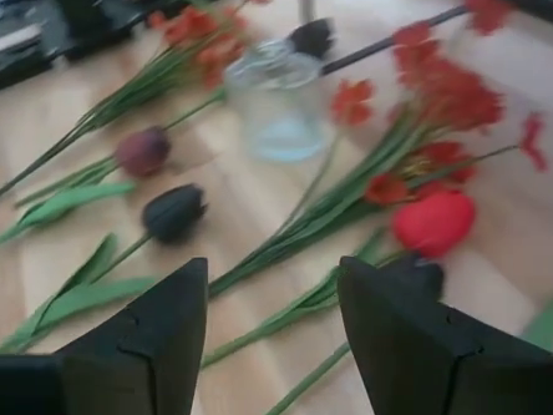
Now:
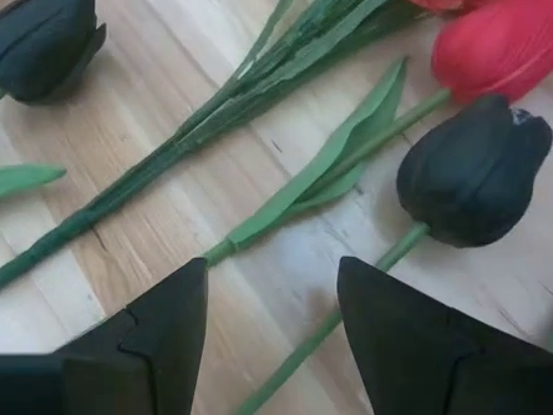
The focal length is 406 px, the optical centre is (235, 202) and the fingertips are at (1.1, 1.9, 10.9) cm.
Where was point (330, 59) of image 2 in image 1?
[331, 228]
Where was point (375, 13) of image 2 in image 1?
[353, 205]
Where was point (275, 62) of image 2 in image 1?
[299, 227]
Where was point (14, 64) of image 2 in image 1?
[160, 223]
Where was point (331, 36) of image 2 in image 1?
[329, 215]
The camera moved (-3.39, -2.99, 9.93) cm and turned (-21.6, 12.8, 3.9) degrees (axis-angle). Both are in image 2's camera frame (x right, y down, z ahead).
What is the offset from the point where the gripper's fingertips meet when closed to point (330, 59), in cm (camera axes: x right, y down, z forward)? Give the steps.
Match in image 1: (331, 228)
Lens distortion: small
Without the rotation = (331, 228) rotated by (21.6, -12.8, -3.9) degrees = (236, 68)
Shift in x = 236 − 330 = -94 px
Pixels from centre = 236 − 235 = 1 px
Depth = (focal length × move right − pixels from centre × move ahead) ÷ shift = (406 × (-3.39) − 1 × 9.93) ÷ (-94) = (-1376.34 − 9.93) ÷ (-94) = -1386.27 ÷ (-94) = 14.7 cm
Right of the camera = (x − centre x) × depth ÷ focal length = (330 − 235) × 14.7 ÷ 406 = 3.4 cm
Down from the camera = (y − centre y) × depth ÷ focal length = (59 − 202) × 14.7 ÷ 406 = -5.2 cm
From the fingertips = (right, down, depth) − fingertips = (3.4, -5.2, 14.7) − (1.1, 1.9, 10.9) = (2.3, -7.1, 3.8) cm
Between the fingers? no
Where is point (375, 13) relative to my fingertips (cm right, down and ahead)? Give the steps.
Match in image 1: (353, 205)
Lens distortion: small
Without the rotation = (353, 205) rotated by (21.6, -12.8, -3.9) degrees = (258, 42)
Shift in x = 258 − 375 = -117 px
Pixels from centre = 258 − 235 = 23 px
Depth = (focal length × move right − pixels from centre × move ahead) ÷ shift = (406 × (-3.39) − 23 × 9.93) ÷ (-117) = (-1376.34 − 228.39) ÷ (-117) = -1604.73 ÷ (-117) = 13.7 cm
Right of the camera = (x − centre x) × depth ÷ focal length = (375 − 235) × 13.7 ÷ 406 = 4.7 cm
Down from the camera = (y − centre y) × depth ÷ focal length = (13 − 202) × 13.7 ÷ 406 = -6.4 cm
From the fingertips = (right, down, depth) − fingertips = (4.7, -6.4, 13.7) − (1.1, 1.9, 10.9) = (3.6, -8.3, 2.8) cm
Between the fingers? no
